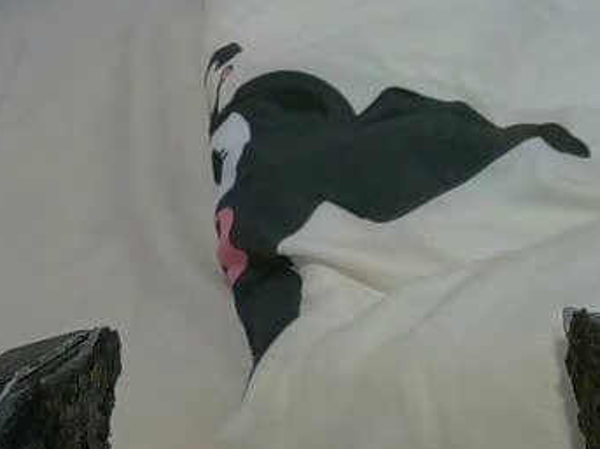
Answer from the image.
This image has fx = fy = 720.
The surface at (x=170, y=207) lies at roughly 370 millimetres from the camera.
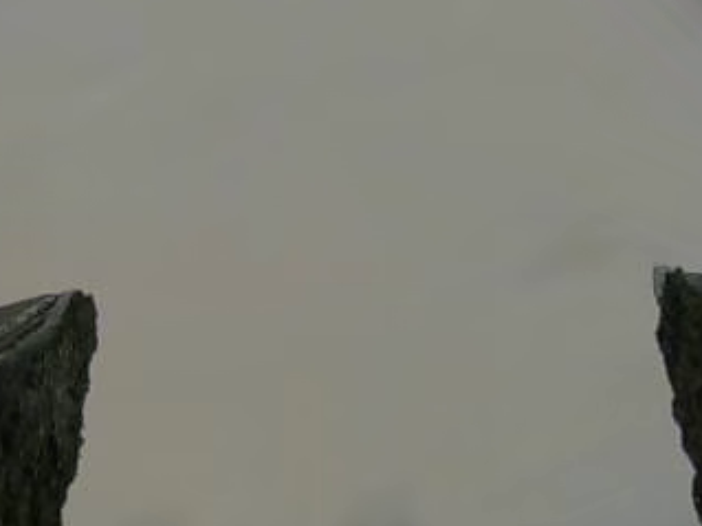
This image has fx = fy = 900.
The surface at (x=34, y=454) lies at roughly 87 millimetres from the camera.
